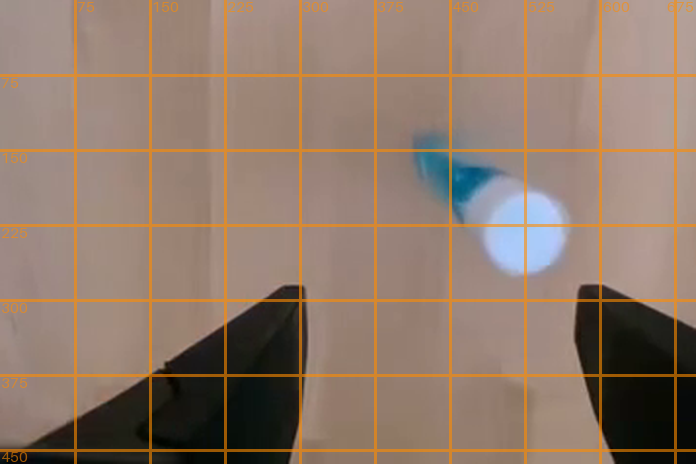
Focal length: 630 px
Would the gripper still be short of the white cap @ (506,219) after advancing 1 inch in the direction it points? yes
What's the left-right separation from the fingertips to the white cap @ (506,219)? right: 0.7 inches
